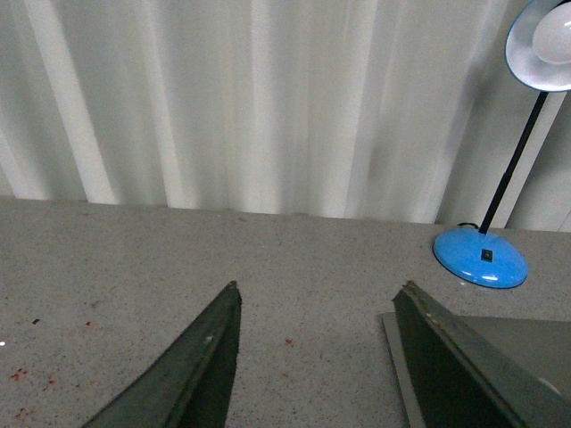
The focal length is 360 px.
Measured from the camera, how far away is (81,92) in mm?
541

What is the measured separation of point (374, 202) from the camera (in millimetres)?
676

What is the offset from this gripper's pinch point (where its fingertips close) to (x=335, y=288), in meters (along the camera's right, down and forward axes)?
(0.061, 0.076, 0.398)

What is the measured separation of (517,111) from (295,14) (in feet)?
1.225

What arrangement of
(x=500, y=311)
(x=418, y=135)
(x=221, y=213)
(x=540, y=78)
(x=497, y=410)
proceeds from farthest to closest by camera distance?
(x=221, y=213)
(x=418, y=135)
(x=500, y=311)
(x=540, y=78)
(x=497, y=410)

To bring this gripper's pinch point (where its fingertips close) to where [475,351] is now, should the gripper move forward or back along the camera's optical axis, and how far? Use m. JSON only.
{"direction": "back", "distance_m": 0.029}

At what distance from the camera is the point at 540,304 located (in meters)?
0.496

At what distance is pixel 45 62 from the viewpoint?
53.0 centimetres

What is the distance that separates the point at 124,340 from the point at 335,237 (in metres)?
0.356

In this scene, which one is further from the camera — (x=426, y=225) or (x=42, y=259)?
(x=426, y=225)

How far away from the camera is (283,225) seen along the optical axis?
2.083ft

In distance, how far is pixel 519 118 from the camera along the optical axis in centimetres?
55.4

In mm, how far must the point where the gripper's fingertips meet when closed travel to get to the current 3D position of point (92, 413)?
340

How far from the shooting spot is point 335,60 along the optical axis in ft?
1.718

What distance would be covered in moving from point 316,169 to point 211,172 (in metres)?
0.191

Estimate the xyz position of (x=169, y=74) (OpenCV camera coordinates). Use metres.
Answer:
(-0.172, -0.215, 0.525)

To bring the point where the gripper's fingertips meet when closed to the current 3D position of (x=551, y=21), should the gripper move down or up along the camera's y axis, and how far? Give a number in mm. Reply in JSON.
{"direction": "up", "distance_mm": 229}

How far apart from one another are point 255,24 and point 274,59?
52 mm

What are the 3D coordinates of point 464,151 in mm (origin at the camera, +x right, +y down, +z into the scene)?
(313, -119, 618)

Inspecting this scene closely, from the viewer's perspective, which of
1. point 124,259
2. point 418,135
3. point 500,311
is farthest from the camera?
point 418,135

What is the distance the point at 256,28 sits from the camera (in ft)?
1.591

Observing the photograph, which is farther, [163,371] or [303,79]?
[303,79]

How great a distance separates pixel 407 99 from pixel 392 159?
0.106 meters

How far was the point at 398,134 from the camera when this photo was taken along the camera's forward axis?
60.7 centimetres

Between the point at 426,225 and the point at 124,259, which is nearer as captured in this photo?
the point at 124,259

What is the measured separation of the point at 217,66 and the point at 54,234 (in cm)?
37.8

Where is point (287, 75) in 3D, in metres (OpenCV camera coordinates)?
(0.004, -0.219, 0.539)
